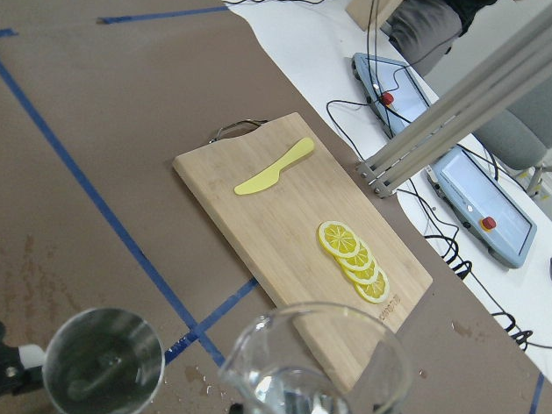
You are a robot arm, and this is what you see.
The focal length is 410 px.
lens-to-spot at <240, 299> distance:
44.4 centimeters.
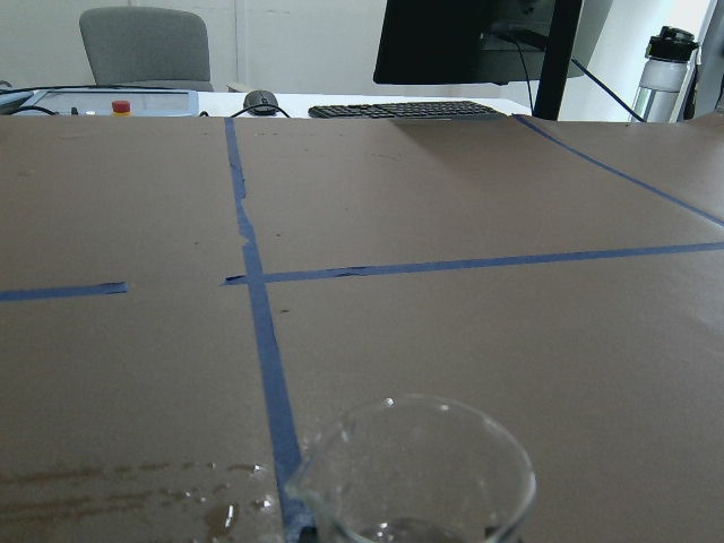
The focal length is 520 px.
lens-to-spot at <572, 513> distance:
18.8 centimeters.
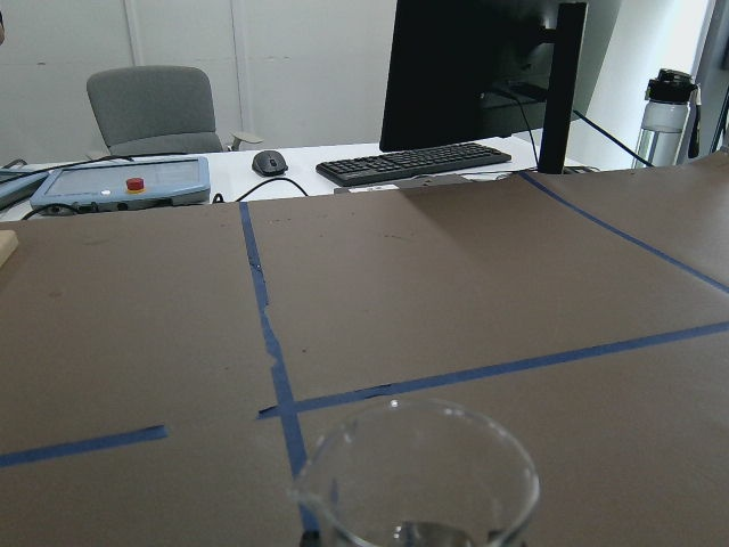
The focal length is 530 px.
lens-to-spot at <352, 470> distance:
21.8 centimeters.
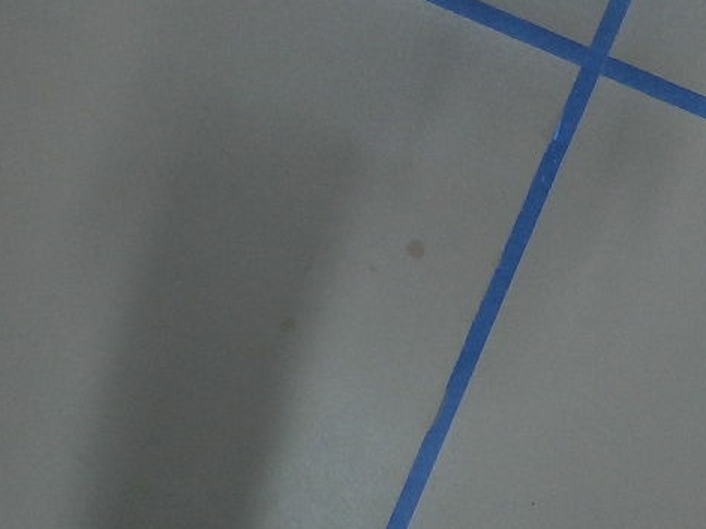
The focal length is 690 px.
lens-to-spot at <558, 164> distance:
34.5 centimeters.
